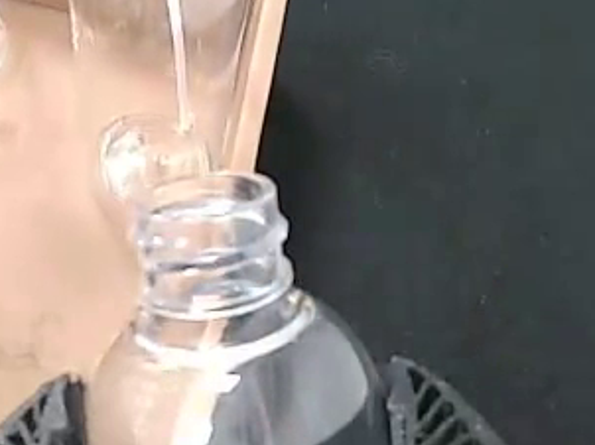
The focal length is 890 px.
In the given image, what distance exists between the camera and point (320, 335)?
120mm

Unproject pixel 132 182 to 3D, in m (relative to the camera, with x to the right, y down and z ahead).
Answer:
(-0.052, -0.013, 0.281)

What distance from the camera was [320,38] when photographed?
12.75 inches

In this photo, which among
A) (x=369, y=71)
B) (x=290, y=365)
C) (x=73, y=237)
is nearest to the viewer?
(x=290, y=365)

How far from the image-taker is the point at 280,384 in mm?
114

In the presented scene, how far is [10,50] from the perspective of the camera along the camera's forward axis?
0.295 meters

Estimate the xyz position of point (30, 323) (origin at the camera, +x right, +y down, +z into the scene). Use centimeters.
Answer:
(-7.7, 2.9, 25.5)

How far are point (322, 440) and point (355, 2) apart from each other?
0.246 m

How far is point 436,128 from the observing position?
314 millimetres

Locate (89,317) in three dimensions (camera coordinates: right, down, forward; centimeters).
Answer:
(-6.1, 2.8, 25.9)

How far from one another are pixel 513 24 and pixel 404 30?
42 mm

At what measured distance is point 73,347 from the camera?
0.254 m

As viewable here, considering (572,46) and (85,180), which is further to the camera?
(572,46)

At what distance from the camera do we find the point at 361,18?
1.086 ft

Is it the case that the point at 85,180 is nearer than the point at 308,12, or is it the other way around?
the point at 85,180

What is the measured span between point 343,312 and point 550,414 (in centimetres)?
7.0

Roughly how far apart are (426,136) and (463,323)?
6.9cm

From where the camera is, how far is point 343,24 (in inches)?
12.94

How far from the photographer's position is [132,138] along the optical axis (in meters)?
0.286

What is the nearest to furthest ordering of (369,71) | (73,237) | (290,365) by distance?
1. (290,365)
2. (73,237)
3. (369,71)

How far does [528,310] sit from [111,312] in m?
0.131

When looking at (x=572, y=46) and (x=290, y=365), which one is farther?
(x=572, y=46)

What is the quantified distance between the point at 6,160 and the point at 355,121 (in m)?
0.116
